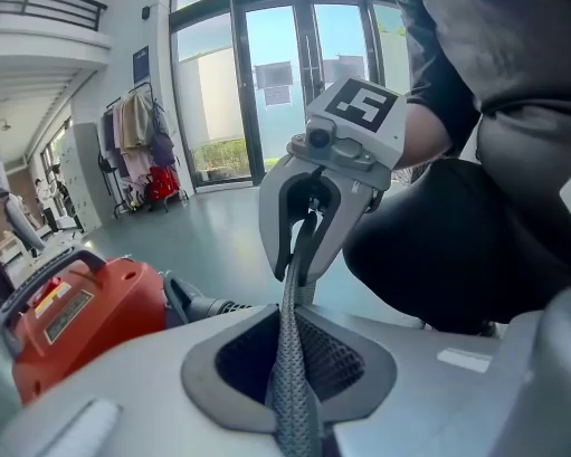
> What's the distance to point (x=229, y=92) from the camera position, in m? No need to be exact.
~1.46 metres
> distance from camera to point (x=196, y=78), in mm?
~1378 millimetres
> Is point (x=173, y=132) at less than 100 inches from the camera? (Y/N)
Y
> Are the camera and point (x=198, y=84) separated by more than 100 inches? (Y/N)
N
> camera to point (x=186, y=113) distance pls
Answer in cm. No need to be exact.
~157 centimetres
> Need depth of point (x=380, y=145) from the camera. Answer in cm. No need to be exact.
~12 centimetres
